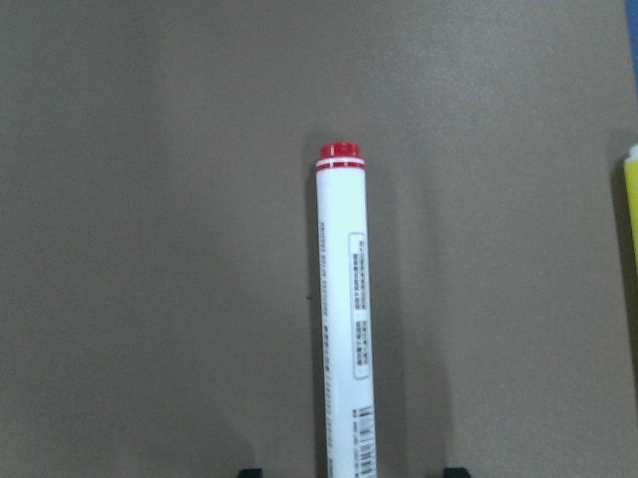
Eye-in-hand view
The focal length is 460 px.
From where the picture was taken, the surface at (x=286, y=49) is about 15.8 centimetres away.
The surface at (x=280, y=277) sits 15.5 centimetres from the camera.
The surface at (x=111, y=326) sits 15.3 centimetres from the camera.
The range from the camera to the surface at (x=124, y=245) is 15.4 centimetres.
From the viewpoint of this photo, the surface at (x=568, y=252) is 15.5 centimetres away.
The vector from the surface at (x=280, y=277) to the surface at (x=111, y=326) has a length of 5.8 centimetres.
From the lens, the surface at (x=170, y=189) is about 15.5 centimetres away.
